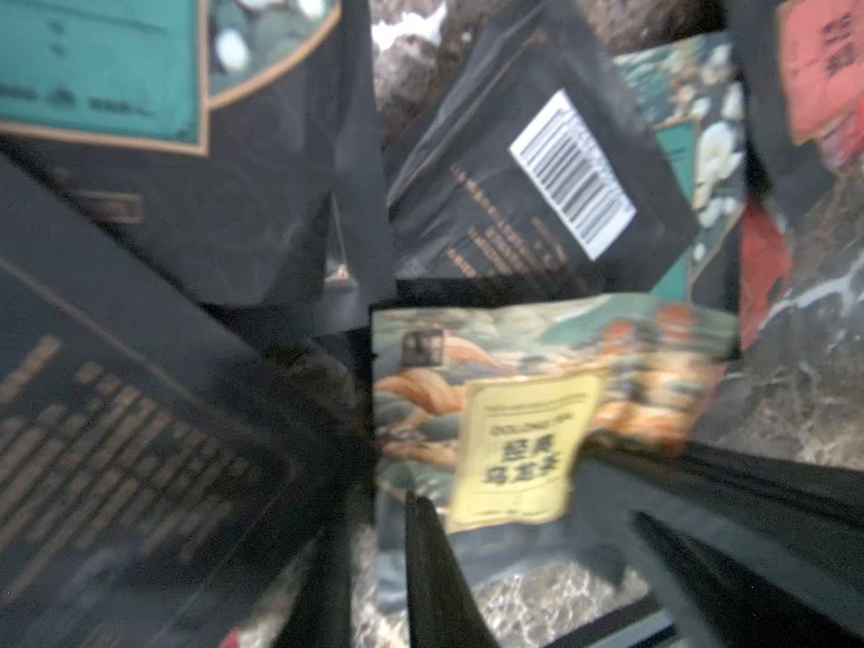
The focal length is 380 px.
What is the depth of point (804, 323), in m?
0.15
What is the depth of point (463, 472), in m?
0.09
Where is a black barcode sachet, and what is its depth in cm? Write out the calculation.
Location: (558, 153)
Edges: (546, 198), (604, 154)
Apparent span = √((604 − 546)² + (198 − 154)²) = 73 px
Actual span ≈ 1.8 cm
Distance from the camera = focal length × actual span / apparent span = 380 × 1.8 / 73 = 9.4 cm
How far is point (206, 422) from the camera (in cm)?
6.4
